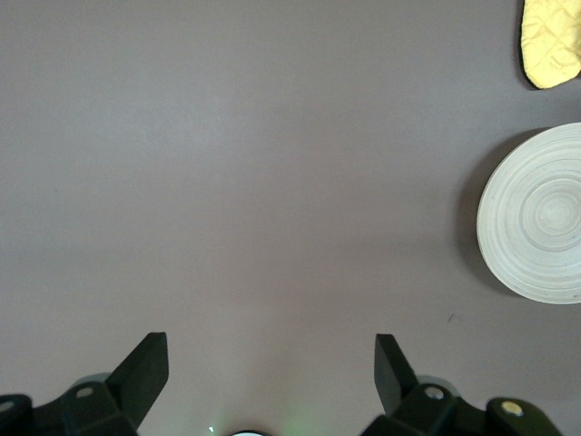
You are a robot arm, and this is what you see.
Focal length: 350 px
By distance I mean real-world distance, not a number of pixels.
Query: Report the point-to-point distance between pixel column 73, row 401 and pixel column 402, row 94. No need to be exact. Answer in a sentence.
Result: That's roughly 23 inches.
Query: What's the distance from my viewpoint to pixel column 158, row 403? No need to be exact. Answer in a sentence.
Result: It's 28 inches away.
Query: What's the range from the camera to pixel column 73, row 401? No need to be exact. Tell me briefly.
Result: Roughly 4 inches from the viewpoint.
